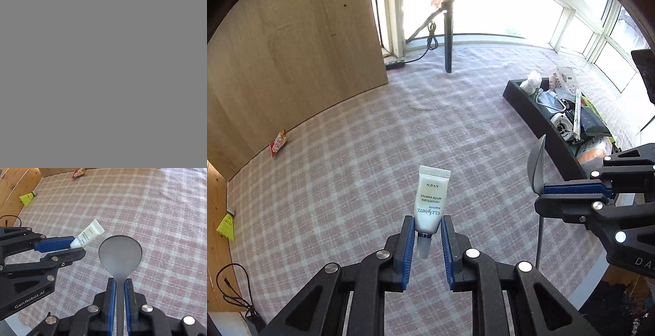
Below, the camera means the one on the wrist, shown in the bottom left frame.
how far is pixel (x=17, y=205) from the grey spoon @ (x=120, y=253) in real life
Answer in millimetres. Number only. 543
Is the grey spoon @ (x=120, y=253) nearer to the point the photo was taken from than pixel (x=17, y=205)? Yes.
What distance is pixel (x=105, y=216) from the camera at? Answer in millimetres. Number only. 291
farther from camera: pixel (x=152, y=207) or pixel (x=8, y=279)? pixel (x=152, y=207)
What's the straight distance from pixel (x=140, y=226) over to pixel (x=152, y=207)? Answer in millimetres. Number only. 52
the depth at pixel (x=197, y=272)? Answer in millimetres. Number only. 183
